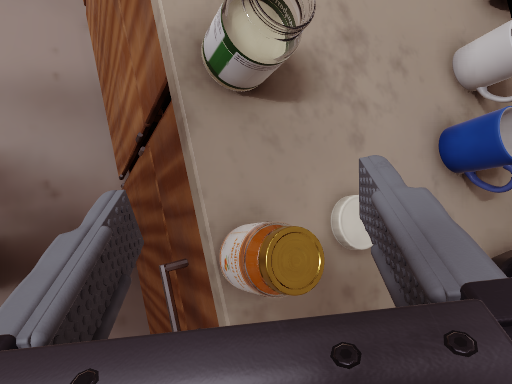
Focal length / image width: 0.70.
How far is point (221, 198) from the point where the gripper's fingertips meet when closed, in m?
0.254

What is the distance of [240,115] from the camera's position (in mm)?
428

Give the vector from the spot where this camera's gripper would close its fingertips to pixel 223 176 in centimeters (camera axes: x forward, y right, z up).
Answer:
(25.6, -3.2, 2.2)

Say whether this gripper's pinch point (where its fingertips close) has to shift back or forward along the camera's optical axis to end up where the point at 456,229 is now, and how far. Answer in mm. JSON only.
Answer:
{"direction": "back", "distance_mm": 58}

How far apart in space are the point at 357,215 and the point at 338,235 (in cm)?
3.6

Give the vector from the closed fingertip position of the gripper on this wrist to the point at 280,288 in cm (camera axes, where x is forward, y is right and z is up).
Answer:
(15.0, 2.5, -7.6)

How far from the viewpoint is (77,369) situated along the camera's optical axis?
0.063 m

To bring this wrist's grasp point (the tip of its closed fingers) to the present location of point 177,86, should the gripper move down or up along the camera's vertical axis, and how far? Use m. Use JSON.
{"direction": "up", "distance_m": 0.121}

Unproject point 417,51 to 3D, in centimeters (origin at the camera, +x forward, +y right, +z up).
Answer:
(57.2, 25.5, 22.2)

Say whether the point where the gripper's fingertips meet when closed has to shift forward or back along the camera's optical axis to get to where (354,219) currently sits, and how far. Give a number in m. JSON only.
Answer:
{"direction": "forward", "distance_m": 0.303}

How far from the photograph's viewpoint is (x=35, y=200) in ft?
3.696

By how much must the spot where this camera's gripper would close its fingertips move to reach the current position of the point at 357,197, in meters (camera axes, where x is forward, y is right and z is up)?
(0.310, 0.134, -0.003)

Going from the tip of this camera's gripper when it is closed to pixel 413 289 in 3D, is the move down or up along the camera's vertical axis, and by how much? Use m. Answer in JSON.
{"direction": "down", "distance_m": 0.022}

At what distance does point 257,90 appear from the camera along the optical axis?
44.2cm

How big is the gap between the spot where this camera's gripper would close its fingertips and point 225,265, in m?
0.230

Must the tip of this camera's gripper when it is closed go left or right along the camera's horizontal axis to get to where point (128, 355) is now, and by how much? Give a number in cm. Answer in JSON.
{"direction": "left", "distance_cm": 1.8}

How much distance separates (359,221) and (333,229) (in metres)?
0.035

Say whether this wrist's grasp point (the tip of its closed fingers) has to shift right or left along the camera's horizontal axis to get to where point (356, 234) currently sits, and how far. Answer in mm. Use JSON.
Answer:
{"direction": "right", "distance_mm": 131}

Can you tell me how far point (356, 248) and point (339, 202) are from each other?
6.1cm

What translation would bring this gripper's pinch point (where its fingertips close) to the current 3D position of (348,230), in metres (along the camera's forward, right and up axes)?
(0.297, 0.119, -0.043)
